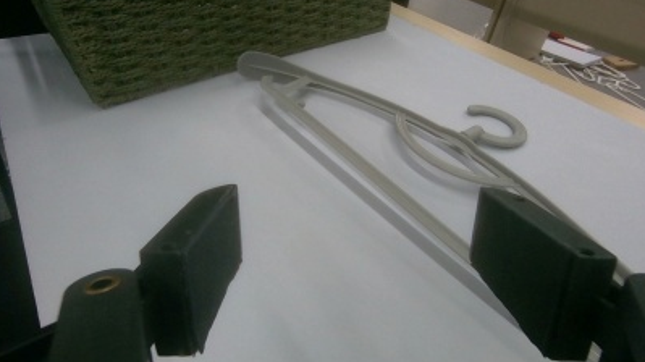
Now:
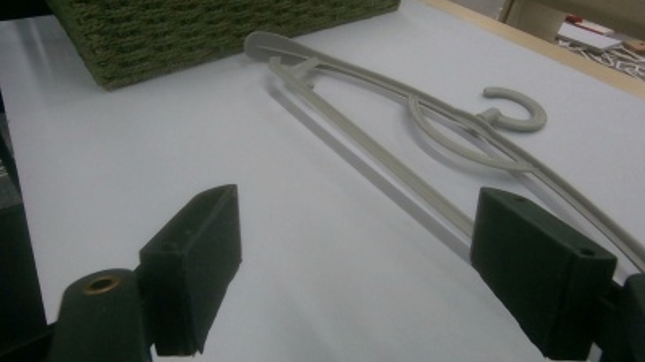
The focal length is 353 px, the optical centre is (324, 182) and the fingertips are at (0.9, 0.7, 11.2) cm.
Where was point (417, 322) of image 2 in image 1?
[406, 331]
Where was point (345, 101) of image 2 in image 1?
[334, 118]
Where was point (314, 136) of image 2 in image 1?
[305, 153]
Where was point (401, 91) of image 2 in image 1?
[389, 109]
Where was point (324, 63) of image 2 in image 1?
[314, 82]
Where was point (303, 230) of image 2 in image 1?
[294, 242]
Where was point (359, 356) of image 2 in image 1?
out of view
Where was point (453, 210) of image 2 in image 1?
[438, 225]
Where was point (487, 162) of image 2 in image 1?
[471, 178]
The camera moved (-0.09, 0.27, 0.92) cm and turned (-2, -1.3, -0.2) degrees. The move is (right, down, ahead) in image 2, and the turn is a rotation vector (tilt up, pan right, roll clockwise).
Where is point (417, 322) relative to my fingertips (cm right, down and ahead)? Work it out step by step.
In image 1: (406, 331)
Lens distortion: small
Corrected for the turn = (406, 331) rotated by (2, 1.3, 0.2) degrees = (413, 318)
Parallax in x = 413 - 417 = -4 px, too small to triangulate
Estimated depth ~ 18.3 cm
Right of the camera = (x - centre x) * depth / focal length = (417 - 324) * 18.3 / 353 = 4.8 cm
Down from the camera = (y - centre y) * depth / focal length = (322 - 182) * 18.3 / 353 = 7.3 cm
From the fingertips = (right, down, depth) - fingertips = (4.8, 7.3, 18.3) - (0.9, 0.7, 11.2) = (3.9, 6.6, 7.1) cm
Between the fingers? no
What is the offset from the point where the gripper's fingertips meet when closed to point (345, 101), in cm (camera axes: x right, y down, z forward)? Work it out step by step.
In image 1: (334, 118)
Lens distortion: small
Corrected for the turn = (334, 118) rotated by (2, 1.3, 0.2) degrees = (342, 105)
Parallax in y = 105 - 101 = 4 px, too small to triangulate
Estimated depth ~ 31.9 cm
Right of the camera = (x - centre x) * depth / focal length = (345 - 324) * 31.9 / 353 = 1.9 cm
Down from the camera = (y - centre y) * depth / focal length = (101 - 182) * 31.9 / 353 = -7.3 cm
From the fingertips = (right, down, depth) - fingertips = (1.9, -7.3, 31.9) - (0.9, 0.7, 11.2) = (1.0, -8.0, 20.7) cm
Between the fingers? no
